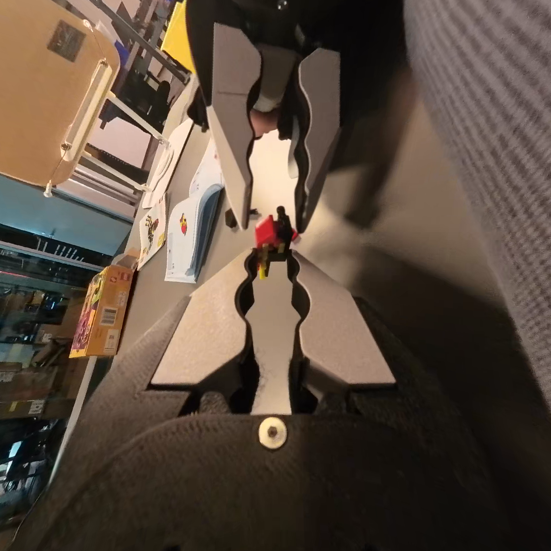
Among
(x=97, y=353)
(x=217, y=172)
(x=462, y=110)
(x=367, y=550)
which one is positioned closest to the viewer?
(x=367, y=550)

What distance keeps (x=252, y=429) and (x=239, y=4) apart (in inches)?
7.26

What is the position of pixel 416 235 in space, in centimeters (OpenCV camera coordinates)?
(7.8, -2.2, 12.8)

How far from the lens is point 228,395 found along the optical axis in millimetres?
74

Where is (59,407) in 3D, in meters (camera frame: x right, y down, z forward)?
(-2.681, 1.639, 2.866)

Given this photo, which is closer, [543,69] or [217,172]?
[543,69]

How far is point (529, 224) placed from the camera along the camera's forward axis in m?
0.046

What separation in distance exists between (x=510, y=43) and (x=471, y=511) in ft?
0.276

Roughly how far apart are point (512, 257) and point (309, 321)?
56mm

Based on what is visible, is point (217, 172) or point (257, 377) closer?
point (257, 377)

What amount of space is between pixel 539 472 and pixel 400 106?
0.200 m

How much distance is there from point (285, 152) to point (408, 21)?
5.77 inches

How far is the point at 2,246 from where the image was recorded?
2.749 meters

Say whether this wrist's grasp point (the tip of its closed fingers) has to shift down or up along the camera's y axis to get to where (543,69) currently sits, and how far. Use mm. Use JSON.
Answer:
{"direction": "up", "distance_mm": 28}

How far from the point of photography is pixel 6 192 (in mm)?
3103

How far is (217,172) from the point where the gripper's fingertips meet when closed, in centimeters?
23.2

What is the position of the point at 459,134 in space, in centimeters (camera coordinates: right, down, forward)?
(5.0, -3.8, 6.3)

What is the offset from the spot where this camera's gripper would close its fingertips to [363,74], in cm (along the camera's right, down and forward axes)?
(7.3, -15.3, 4.2)

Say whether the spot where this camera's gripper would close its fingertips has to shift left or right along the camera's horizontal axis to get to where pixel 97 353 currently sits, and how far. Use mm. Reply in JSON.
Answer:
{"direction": "left", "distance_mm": 296}

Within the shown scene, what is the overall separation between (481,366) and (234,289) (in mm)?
108

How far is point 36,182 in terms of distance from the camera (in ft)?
1.316

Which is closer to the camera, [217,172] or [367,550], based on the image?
[367,550]

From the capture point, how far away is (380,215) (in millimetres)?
146

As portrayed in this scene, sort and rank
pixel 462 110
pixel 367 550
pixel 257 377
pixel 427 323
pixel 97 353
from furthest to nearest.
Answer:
1. pixel 97 353
2. pixel 257 377
3. pixel 427 323
4. pixel 462 110
5. pixel 367 550

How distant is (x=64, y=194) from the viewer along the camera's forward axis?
11.000 ft

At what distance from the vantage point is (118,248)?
14.101ft

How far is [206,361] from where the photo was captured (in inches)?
2.73
